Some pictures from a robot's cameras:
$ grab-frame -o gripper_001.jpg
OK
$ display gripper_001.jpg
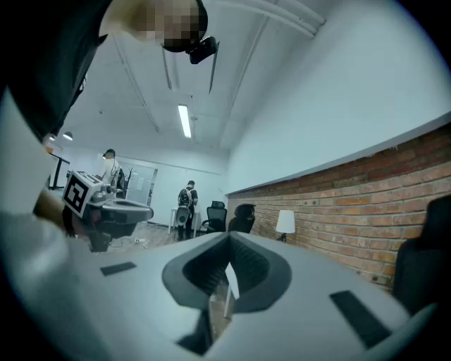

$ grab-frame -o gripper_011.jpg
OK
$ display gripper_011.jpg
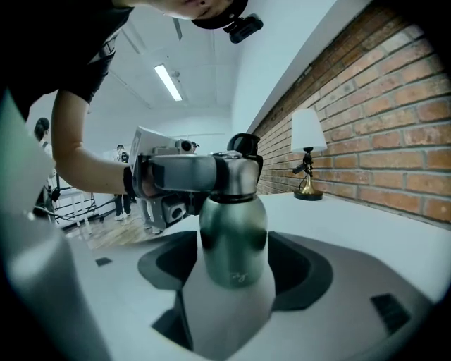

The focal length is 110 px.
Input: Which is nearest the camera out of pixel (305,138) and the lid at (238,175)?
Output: lid at (238,175)
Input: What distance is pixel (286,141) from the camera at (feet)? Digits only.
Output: 2.4
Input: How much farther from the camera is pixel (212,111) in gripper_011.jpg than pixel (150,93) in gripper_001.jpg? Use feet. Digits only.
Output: 4.4
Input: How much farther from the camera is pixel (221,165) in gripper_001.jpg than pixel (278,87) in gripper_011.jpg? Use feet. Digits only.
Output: 10.7
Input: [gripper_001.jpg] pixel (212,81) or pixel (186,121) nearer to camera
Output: pixel (212,81)
